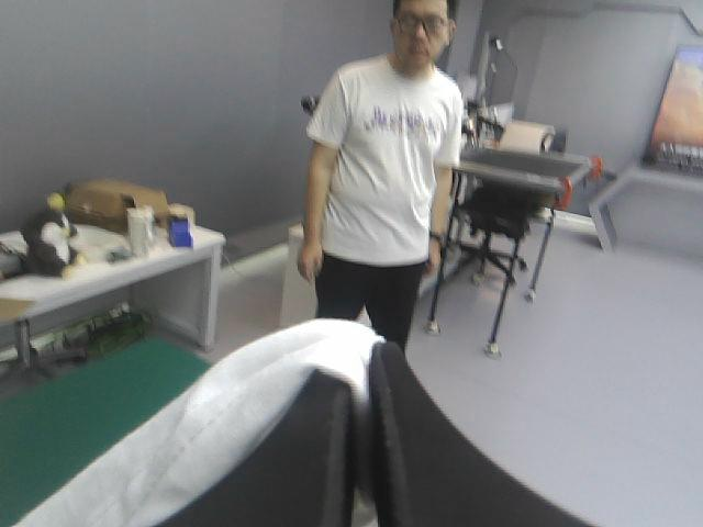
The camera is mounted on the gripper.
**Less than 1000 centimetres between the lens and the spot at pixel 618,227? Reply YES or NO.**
YES

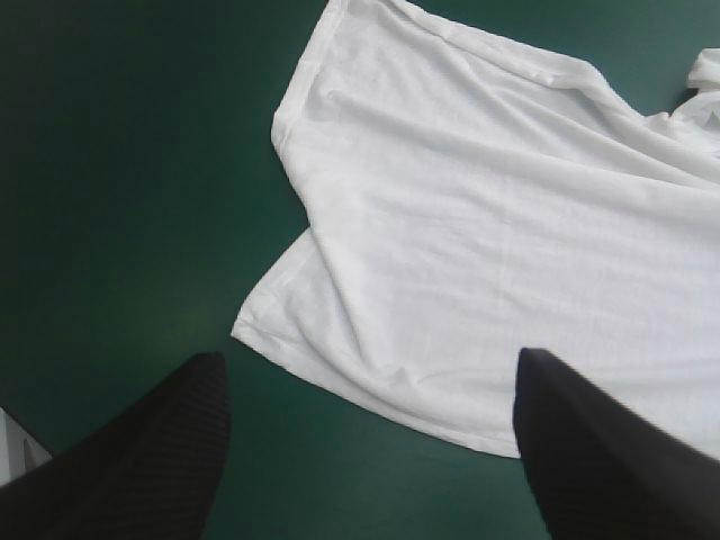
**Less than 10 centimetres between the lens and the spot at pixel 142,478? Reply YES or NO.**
YES

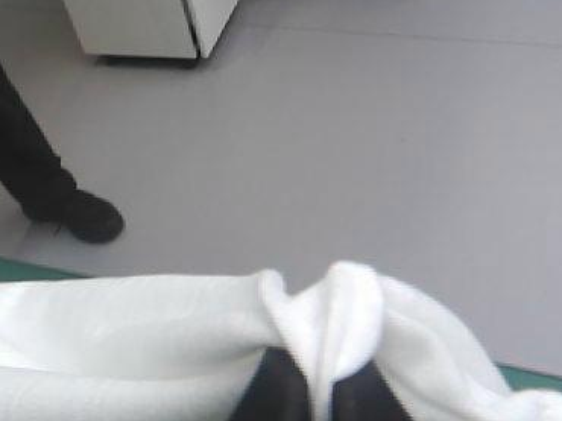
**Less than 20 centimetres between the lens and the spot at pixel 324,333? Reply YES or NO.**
YES

